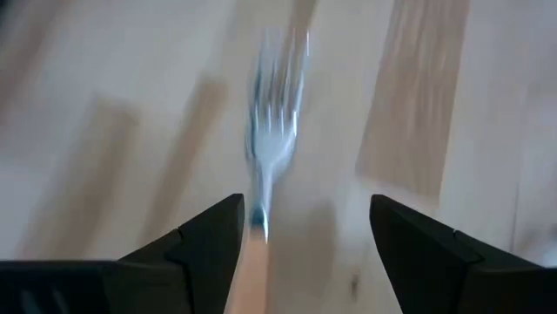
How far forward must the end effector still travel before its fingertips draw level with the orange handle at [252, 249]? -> 0.009 m
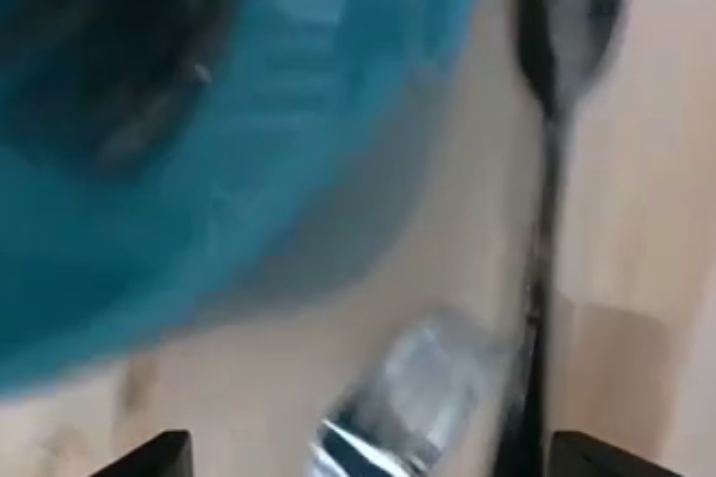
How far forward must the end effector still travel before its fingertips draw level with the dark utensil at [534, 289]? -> 0.055 m
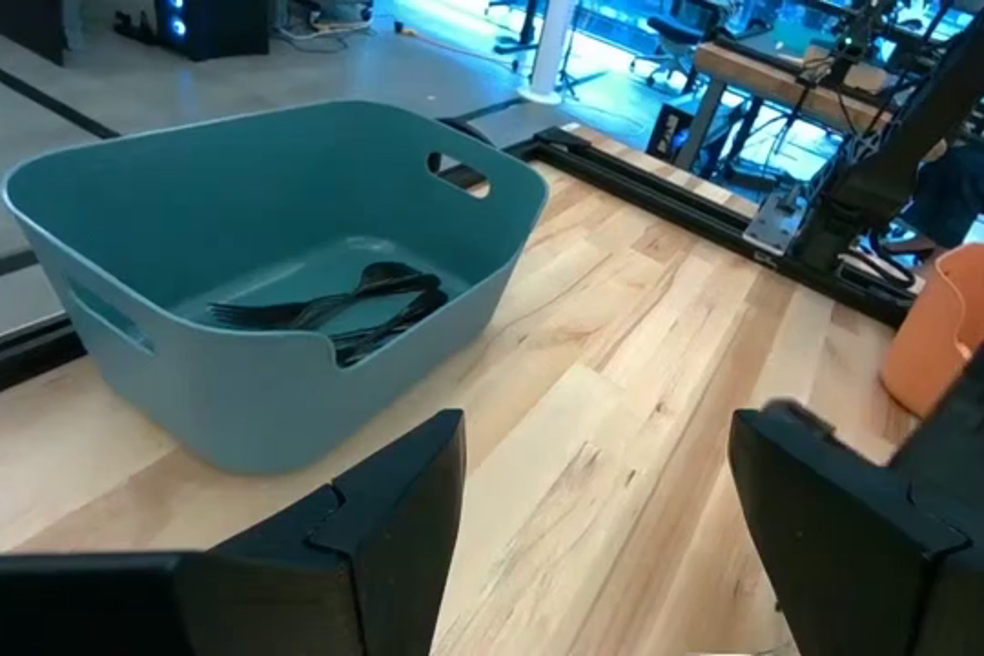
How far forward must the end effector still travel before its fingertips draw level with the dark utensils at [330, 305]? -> 0.311 m
